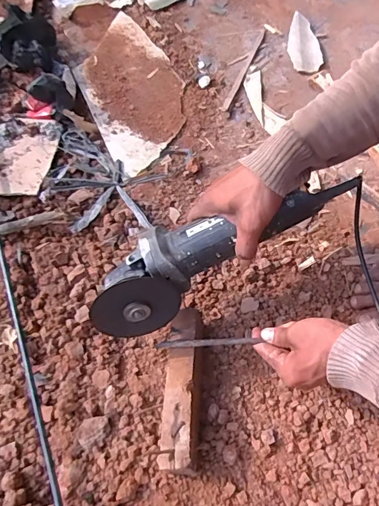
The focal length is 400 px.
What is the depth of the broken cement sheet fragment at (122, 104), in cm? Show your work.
Opposite edges: (94, 47), (170, 142)
Physical span ≈ 23.5 cm
Span in pixels = √((170 - 94)² + (142 - 47)²) = 122 px
Distance from the camera = focal length × physical span / span in pixels = 400 × 23.5 / 122 = 77.0 cm
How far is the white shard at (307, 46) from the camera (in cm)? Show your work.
Opposite edges: (294, 13), (317, 71)
Physical span ≈ 12.6 cm
Span in pixels = √((317 - 294)² + (71 - 13)²) = 62 px
Distance from the camera = focal length × physical span / span in pixels = 400 × 12.6 / 62 = 81.3 cm
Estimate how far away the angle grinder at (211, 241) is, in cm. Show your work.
Opposite edges: (128, 338), (356, 176)
Physical span ≈ 32.9 cm
Span in pixels = √((356 - 128)² + (338 - 176)²) = 280 px
Distance from the camera = focal length × physical span / span in pixels = 400 × 32.9 / 280 = 47.0 cm
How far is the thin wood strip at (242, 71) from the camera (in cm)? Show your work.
Opposite edges: (264, 28), (223, 112)
Physical span ≈ 18.2 cm
Span in pixels = √((264 - 223)² + (112 - 28)²) = 93 px
Distance from the camera = focal length × physical span / span in pixels = 400 × 18.2 / 93 = 78.3 cm
